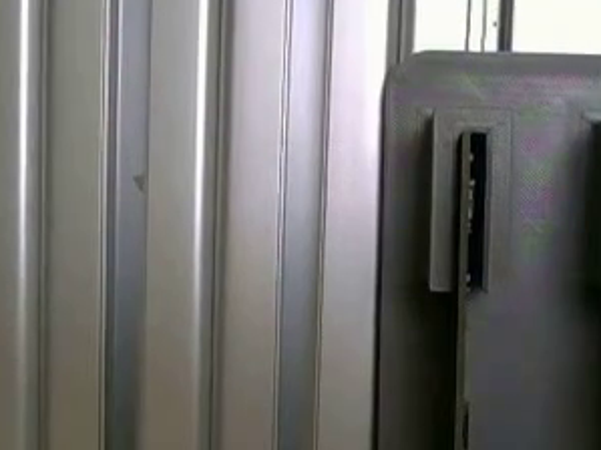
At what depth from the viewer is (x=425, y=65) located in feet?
0.565

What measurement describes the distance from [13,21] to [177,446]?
103mm

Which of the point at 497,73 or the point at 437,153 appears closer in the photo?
the point at 437,153

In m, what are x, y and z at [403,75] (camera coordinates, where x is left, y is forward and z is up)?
(-0.023, 0.173, 0.032)

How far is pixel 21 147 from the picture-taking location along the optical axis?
0.615ft

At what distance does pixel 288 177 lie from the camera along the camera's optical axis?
0.182 meters

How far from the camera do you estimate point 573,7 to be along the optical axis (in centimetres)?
17.3

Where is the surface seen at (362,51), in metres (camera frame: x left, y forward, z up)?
(-0.014, 0.178, 0.039)

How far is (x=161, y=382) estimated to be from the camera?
184 millimetres

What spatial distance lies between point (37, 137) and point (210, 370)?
66mm

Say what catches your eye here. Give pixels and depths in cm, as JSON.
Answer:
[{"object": "ram", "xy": [465, 386], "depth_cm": 17.0}, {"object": "gray holder", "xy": [555, 386], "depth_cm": 16.8}, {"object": "ribbed aluminium table", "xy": [53, 288], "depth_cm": 18.7}]

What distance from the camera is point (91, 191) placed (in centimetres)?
18.6

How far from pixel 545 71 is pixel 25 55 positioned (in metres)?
0.116

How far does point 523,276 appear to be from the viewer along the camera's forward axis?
168 mm

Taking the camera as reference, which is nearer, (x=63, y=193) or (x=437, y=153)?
(x=437, y=153)

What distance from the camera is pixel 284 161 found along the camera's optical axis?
18.2cm

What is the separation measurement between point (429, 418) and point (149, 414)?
0.211 ft
